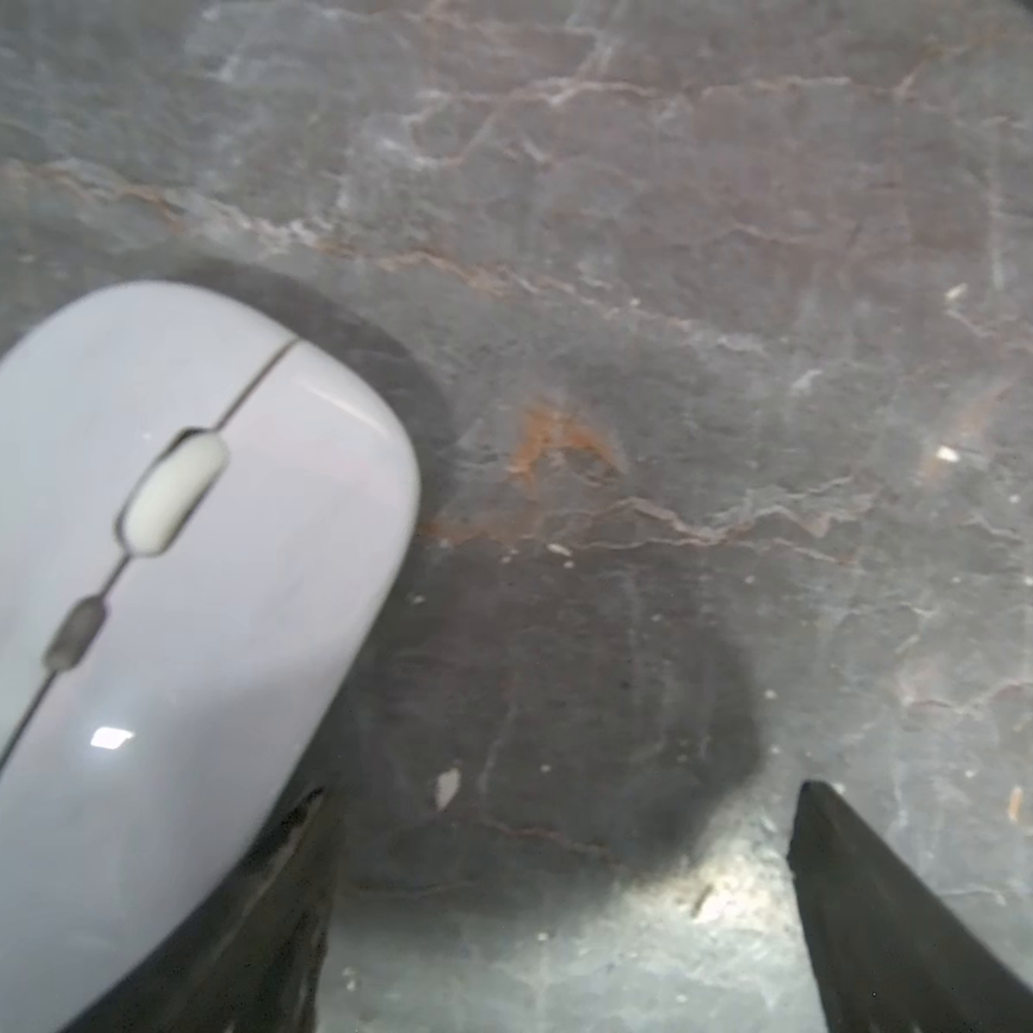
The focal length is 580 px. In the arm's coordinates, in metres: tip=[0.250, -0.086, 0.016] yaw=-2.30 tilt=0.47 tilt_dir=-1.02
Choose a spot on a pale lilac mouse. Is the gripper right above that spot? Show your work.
Pale lilac mouse: pixel (84, 643)
Spot straight below the gripper: (555, 809)
Error right in the image ≈ -0.060 m
Error up in the image ≈ 0.035 m
Image right, in the arm's axes = (cos(yaw), sin(yaw)) = (cos(-2.30), sin(-2.30)) = (-0.666, -0.746)
Image up, in the arm's axes = (-sin(yaw), cos(yaw)) = (0.746, -0.666)
Move = error right * image right + error up * image up = -0.060 * (-0.666, -0.746) + 0.035 * (0.746, -0.666) = (0.066, 0.021) m
Goal = tip + move = (0.250, -0.086) + (0.066, 0.021) = (0.316, -0.065) m
Distance to move = sqrt(0.066^2 + 0.021^2) = 0.069 m
Lined up (within 0.02 m)? 0.069 >= 0.02, so no
